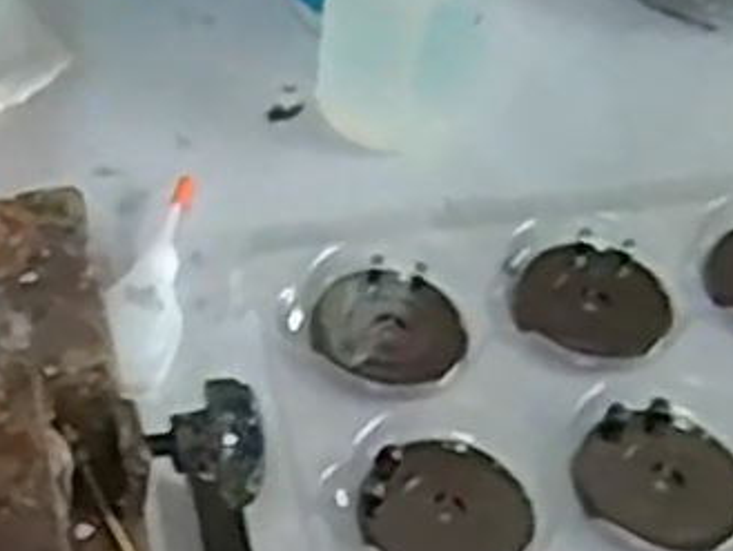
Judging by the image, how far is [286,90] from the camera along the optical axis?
62.1 cm

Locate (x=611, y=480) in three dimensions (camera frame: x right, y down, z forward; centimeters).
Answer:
(7.9, 6.7, 50.7)

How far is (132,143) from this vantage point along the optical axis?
58.8cm

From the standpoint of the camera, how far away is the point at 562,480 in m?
0.51

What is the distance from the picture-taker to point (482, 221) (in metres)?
0.58

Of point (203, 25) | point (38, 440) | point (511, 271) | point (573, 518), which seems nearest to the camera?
point (38, 440)

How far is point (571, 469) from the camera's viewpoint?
0.51 metres

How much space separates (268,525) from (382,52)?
0.641 ft

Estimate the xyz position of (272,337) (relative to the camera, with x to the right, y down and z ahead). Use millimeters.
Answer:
(-34, 22, 530)

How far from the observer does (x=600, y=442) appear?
51.5cm

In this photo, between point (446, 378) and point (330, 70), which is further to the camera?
point (330, 70)

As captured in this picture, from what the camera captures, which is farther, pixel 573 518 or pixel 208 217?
pixel 208 217

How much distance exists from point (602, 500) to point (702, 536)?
0.03 metres

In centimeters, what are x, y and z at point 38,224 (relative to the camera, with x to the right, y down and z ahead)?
(-11.5, -1.8, 50.7)

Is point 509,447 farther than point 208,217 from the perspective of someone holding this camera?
No

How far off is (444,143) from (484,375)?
4.57 inches

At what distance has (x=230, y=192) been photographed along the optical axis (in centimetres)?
57.6

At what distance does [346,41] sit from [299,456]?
0.17 meters

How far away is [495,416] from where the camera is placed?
518mm

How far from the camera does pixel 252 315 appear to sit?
539mm

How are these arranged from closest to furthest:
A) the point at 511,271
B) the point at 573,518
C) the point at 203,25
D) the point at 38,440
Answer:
the point at 38,440, the point at 573,518, the point at 511,271, the point at 203,25

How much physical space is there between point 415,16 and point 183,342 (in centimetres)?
15.2

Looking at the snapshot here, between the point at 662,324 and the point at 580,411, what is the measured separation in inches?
2.00
